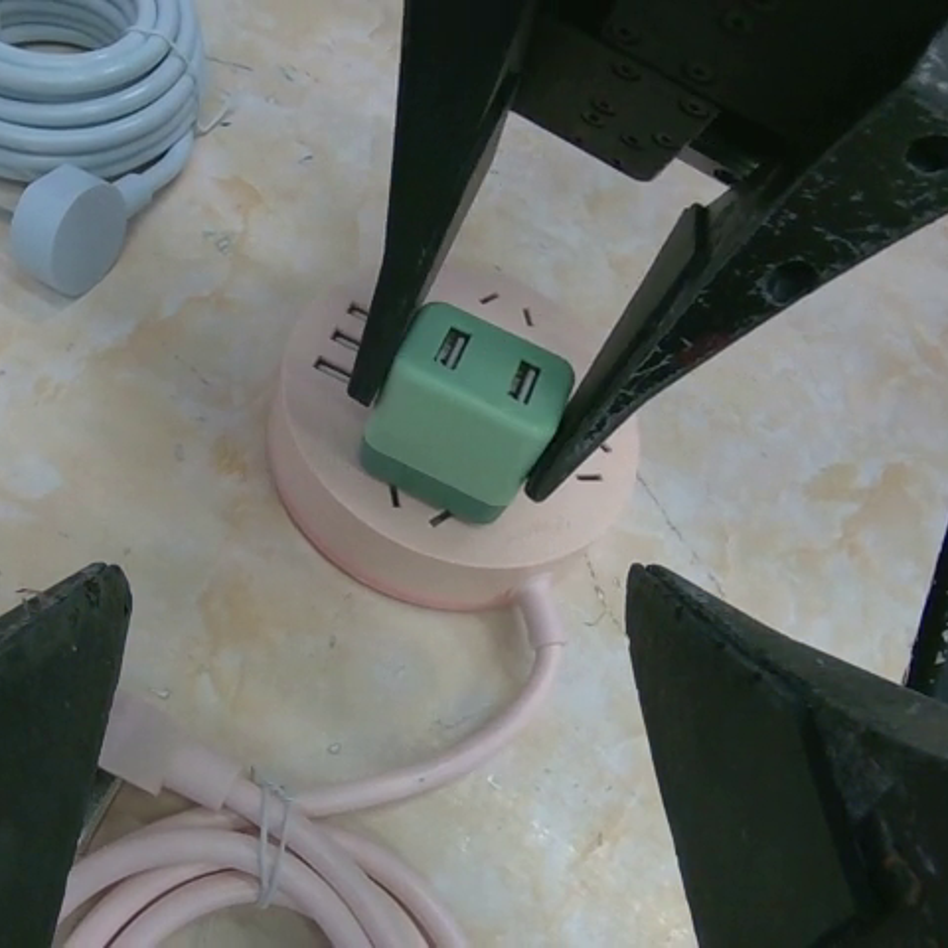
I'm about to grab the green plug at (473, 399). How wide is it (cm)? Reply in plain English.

The estimated width of the green plug at (473, 399) is 4 centimeters.

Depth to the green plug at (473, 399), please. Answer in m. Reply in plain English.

From the viewpoint of this photo, the green plug at (473, 399) is 0.19 meters away.

